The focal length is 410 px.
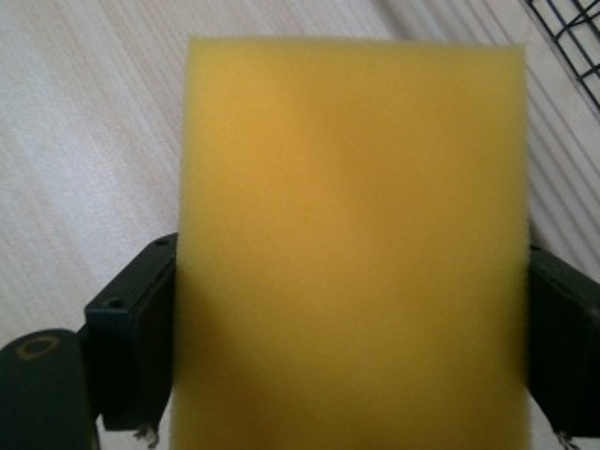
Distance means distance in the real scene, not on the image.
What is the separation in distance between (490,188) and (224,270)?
2.00 inches

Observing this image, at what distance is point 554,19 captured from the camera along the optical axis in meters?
0.120

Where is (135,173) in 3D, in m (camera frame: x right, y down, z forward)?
(-0.048, -0.015, 0.118)

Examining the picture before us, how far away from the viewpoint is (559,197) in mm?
116

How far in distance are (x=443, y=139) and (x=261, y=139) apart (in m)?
0.033

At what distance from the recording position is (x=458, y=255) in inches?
2.91

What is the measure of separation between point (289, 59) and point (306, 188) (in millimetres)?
24

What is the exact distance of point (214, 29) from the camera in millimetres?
121

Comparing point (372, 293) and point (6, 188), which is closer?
point (372, 293)

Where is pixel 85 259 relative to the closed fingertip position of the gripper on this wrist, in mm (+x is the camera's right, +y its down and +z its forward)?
(-70, 4, 4)

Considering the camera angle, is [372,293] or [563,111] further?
[563,111]

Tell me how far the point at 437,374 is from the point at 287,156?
4.7cm

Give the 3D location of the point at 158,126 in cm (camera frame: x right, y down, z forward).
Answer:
(-4.1, -2.9, 11.9)

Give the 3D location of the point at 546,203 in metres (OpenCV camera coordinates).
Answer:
(0.071, -0.006, 0.116)

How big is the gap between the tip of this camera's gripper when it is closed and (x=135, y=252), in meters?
0.056

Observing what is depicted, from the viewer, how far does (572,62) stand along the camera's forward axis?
0.119 meters

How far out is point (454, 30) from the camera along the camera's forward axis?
120 millimetres

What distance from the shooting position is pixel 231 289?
0.074m

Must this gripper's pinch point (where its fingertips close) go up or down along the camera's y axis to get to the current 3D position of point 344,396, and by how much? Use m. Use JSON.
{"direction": "down", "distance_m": 0.024}

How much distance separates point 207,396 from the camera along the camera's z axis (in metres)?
0.074

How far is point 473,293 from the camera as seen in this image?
0.074 m

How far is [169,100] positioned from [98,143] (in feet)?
0.080

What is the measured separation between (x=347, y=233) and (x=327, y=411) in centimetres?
3.2

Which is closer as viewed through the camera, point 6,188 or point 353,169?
point 353,169

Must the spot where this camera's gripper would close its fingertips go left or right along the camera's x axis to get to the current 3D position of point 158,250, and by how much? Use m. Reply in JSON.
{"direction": "left", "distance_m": 0.038}
